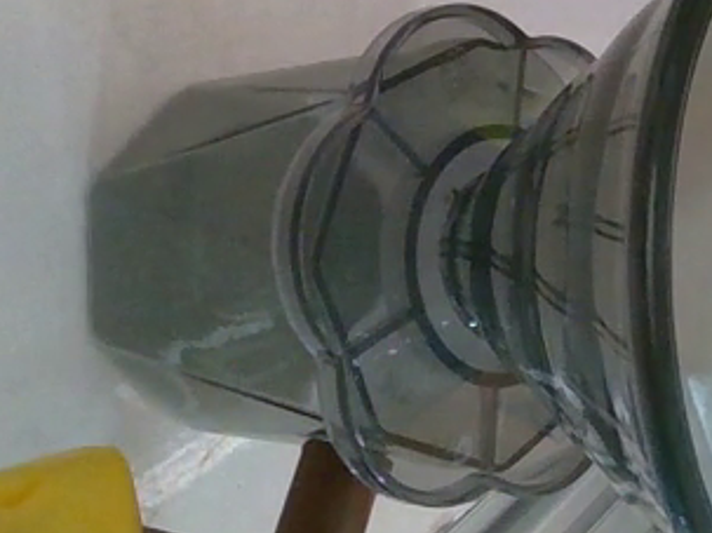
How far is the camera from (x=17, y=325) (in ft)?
0.734

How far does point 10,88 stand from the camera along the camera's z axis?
0.221 metres

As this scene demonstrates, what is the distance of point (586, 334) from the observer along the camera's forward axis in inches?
4.28

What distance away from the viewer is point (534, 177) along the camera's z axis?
129 mm

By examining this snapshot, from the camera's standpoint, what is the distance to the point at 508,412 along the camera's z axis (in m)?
0.177

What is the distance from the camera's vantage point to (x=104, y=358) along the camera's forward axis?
0.237 meters

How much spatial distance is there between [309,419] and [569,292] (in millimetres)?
78

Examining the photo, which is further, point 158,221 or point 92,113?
point 92,113

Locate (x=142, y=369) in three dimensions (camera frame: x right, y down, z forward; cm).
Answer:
(-5.0, 2.4, 22.9)

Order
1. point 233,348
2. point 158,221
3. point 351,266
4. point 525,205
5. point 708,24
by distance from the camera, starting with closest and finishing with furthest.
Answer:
point 708,24 < point 525,205 < point 351,266 < point 233,348 < point 158,221

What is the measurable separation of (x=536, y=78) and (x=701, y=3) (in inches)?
3.28

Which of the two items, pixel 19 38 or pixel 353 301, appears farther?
pixel 19 38

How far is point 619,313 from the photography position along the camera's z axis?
0.099 metres

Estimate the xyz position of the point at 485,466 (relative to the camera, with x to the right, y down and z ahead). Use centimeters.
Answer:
(2.4, 3.7, 17.5)

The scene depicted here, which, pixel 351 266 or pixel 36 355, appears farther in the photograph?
pixel 36 355

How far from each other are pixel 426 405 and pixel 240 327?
0.127ft

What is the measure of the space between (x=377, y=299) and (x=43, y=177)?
105mm

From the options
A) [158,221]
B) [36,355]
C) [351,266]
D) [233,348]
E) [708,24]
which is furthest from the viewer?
[36,355]

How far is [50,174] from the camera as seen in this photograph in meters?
0.227

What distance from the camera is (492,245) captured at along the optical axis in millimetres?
144

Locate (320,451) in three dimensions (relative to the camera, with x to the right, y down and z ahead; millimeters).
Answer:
(-6, 35, 186)

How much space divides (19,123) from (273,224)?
93 mm

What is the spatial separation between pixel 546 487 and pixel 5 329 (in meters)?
0.127
